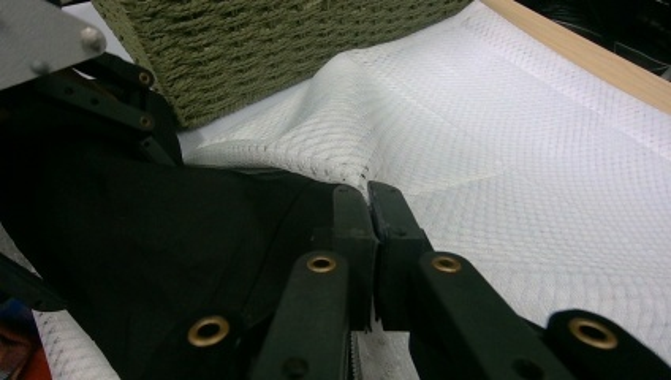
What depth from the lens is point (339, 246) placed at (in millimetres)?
82

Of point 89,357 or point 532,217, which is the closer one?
point 89,357

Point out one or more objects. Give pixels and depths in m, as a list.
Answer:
- black fabric [159, 254]: 0.163 m

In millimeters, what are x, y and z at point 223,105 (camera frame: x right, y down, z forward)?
(-93, -72, 291)

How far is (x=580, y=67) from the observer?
1.151 ft

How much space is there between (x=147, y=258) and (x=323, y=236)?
0.374ft

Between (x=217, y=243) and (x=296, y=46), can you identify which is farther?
(x=296, y=46)

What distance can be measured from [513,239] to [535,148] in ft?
0.313

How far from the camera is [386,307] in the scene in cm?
8.4

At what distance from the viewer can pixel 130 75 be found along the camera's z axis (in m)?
0.185

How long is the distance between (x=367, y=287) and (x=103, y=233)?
147mm

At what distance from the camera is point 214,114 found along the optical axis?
290 mm

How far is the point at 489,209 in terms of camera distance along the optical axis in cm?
24.7

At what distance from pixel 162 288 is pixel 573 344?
160 mm

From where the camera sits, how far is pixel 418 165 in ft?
0.882

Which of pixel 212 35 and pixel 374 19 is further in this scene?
pixel 374 19

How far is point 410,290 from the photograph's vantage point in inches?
3.08

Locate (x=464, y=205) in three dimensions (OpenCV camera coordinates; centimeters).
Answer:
(9.5, 1.0, 24.9)
